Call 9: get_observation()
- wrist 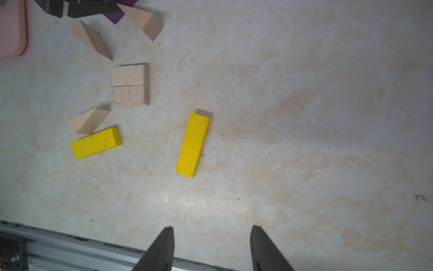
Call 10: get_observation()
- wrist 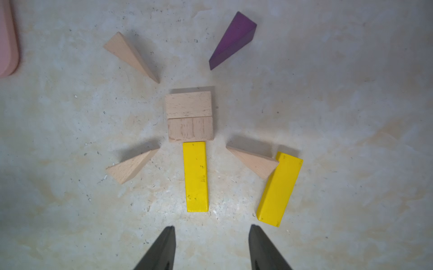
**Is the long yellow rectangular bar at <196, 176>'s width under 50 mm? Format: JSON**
{"value": true}

